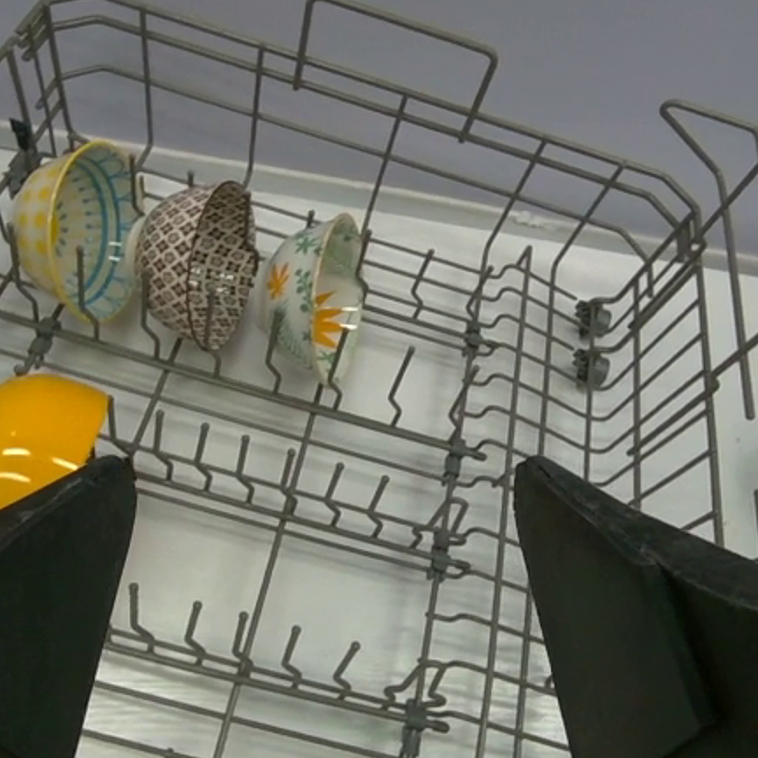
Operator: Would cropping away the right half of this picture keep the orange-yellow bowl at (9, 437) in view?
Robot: Yes
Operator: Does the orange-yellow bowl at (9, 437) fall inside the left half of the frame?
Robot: Yes
